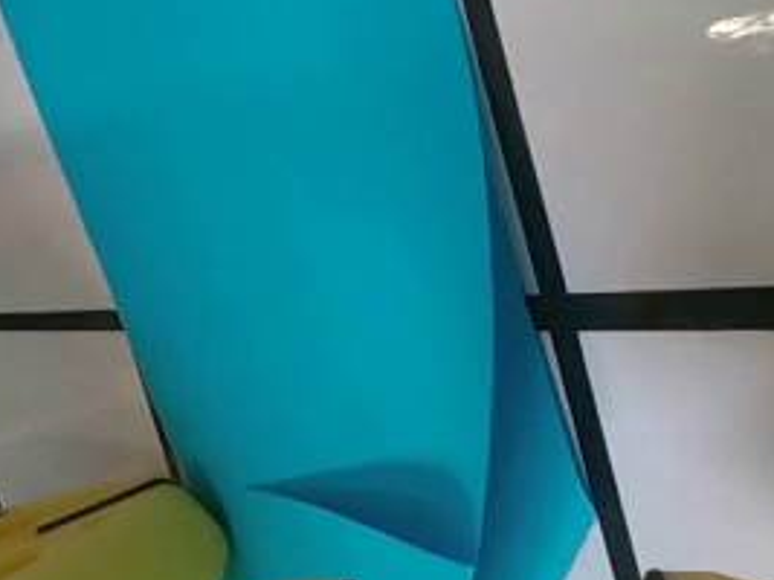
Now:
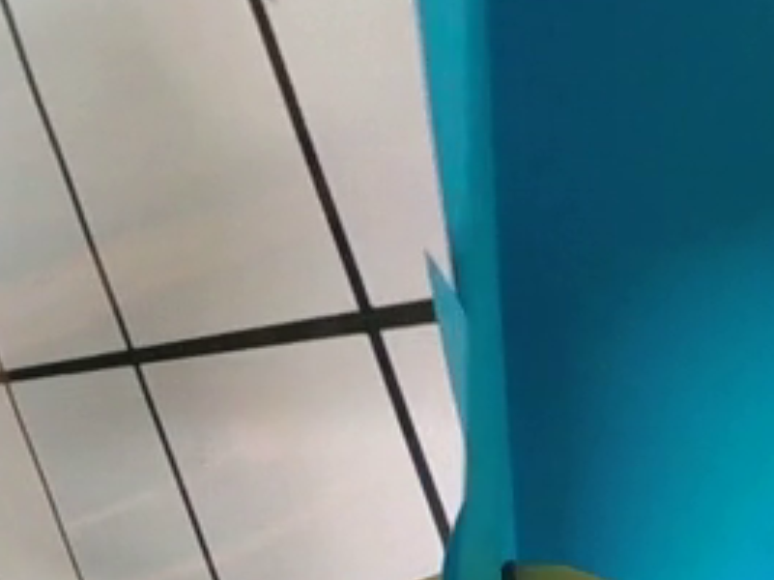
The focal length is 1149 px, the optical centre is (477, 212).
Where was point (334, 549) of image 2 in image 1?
hidden
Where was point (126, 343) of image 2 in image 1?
out of view
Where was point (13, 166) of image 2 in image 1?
out of view
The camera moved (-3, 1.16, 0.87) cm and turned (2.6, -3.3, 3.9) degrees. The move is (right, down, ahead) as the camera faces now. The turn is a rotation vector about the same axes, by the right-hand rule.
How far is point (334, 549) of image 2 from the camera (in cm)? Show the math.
Match in image 1: hidden, so can't triangulate
Estimated depth: about 22.1 cm
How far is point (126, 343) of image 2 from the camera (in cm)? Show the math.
Match in image 1: out of view, so can't triangulate
Estimated depth: about 26.6 cm
